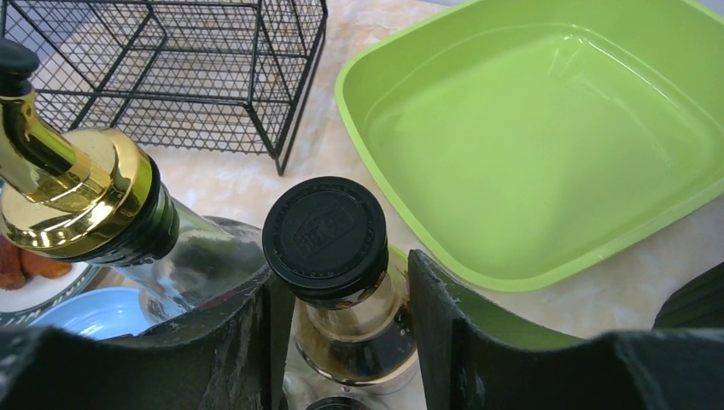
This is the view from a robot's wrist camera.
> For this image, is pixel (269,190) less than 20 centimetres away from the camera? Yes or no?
No
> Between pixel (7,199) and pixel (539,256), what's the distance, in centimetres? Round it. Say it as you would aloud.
Thirty-five centimetres
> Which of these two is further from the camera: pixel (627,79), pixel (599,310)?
Pixel (627,79)
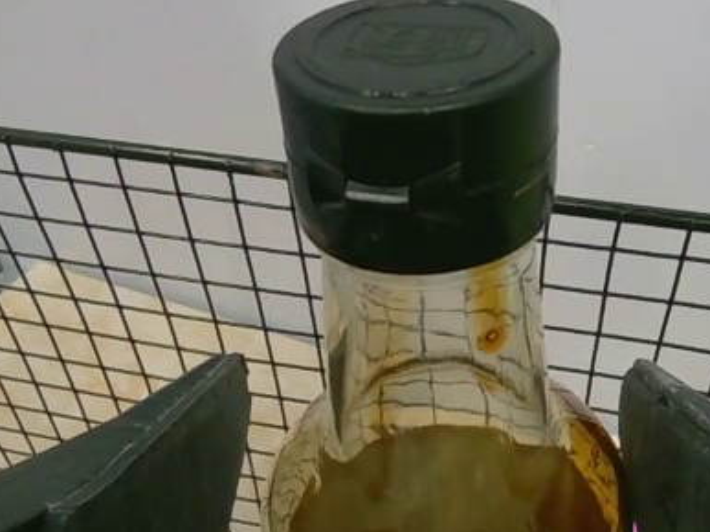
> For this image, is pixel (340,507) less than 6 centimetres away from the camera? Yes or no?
No
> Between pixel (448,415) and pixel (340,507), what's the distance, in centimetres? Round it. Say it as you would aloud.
Two centimetres
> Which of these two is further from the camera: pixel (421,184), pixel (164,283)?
Pixel (164,283)
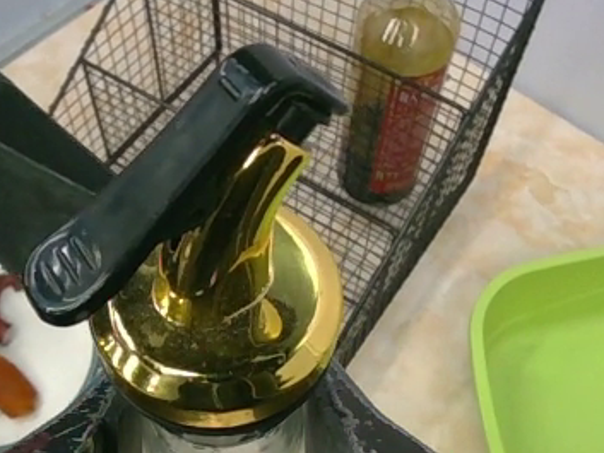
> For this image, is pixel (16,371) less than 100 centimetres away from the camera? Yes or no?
Yes
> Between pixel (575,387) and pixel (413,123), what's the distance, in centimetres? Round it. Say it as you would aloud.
Twenty-three centimetres
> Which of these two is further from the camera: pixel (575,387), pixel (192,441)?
Pixel (575,387)
